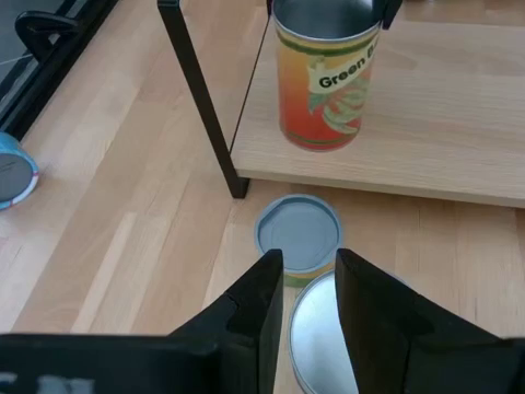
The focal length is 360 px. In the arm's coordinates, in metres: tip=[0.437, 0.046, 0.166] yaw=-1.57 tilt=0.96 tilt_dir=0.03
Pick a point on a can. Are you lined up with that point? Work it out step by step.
Can: pixel (328, 29)
Going straight down, the gripper lands at: (303, 325)
Gap right in the image ≈ 0.020 m
Gap up in the image ≈ 0.156 m
Image right, in the arm's axes = (cos(yaw), sin(yaw)) = (cos(-1.57), sin(-1.57)) = (0.001, -1.000)
Image up, in the arm's axes = (-sin(yaw), cos(yaw)) = (1.000, 0.001)
Move = gap right × image right + gap up × image up = 0.020 × (0.001, -1.000) + 0.156 × (1.000, 0.001) = (0.156, -0.020) m
Target = tip + move = (0.437, 0.046) + (0.156, -0.020) = (0.593, 0.026) m
Length of the move = √(0.156² + (-0.020)²) = 0.157 m
Lined up (within 0.02 m)? 0.157 ≥ 0.02, so no
